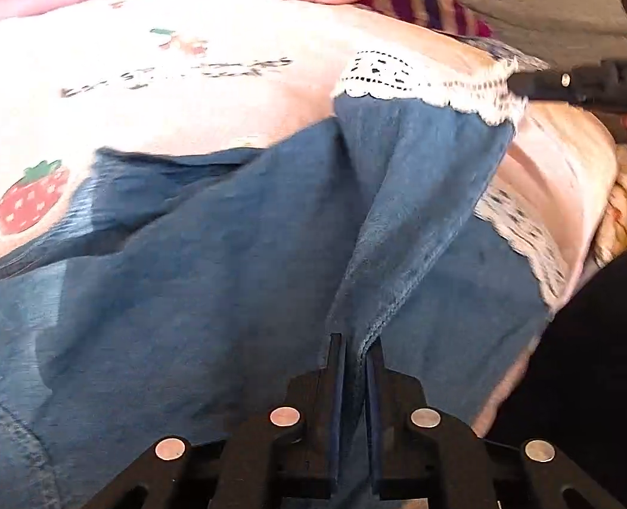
**the depth at the blue pants seen at 211,260?
[A] 24.8 centimetres
[B] 14.3 centimetres**
B

**Give the depth of the point at 611,142 relative to the camera.
[A] 154.7 centimetres
[B] 71.6 centimetres**
B

**Calculate the distance from the point at 221,180 to the blue pants seen at 211,260.
[A] 9.6 centimetres
[B] 2.4 centimetres
[C] 4.8 centimetres**
C

**Depth estimate for the point at 208,92, please.
[A] 45.7 centimetres
[B] 28.6 centimetres**
B

